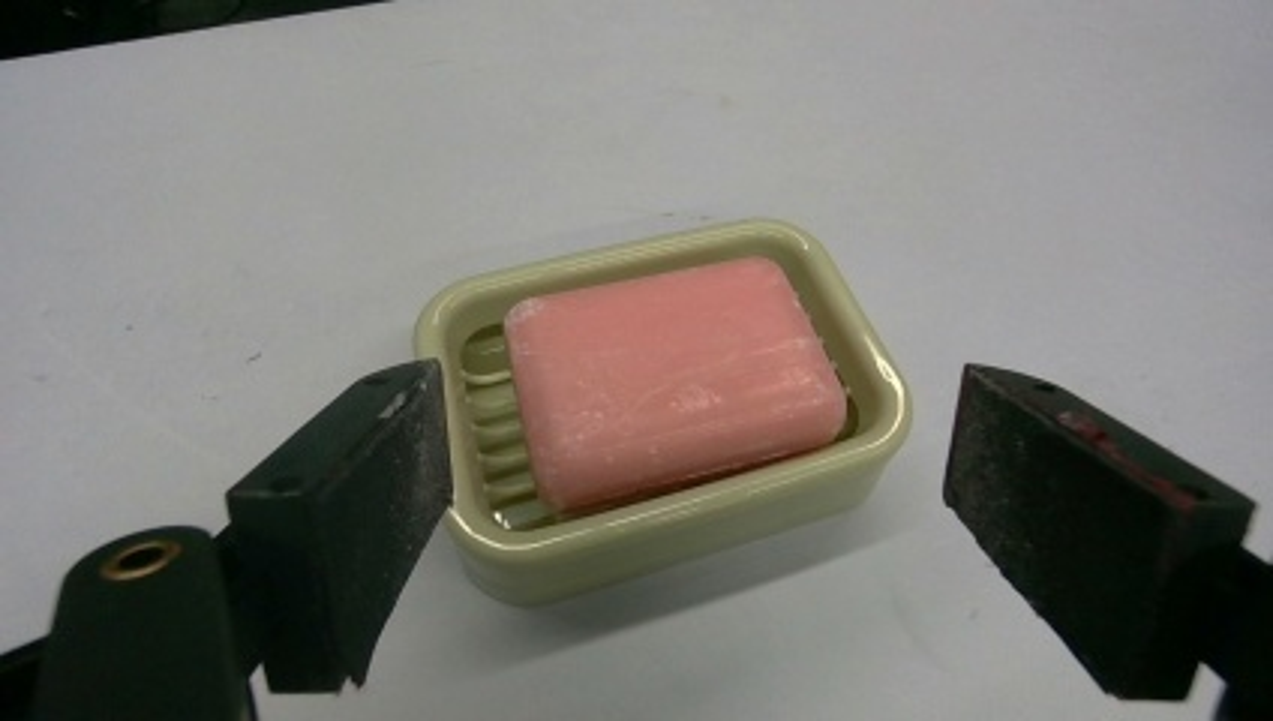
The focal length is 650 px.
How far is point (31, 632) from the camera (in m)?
0.161
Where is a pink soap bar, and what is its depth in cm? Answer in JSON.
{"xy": [677, 383], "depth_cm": 15.3}
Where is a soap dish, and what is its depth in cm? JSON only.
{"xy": [541, 557], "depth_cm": 14.5}
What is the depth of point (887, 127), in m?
0.277
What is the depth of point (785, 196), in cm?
25.3
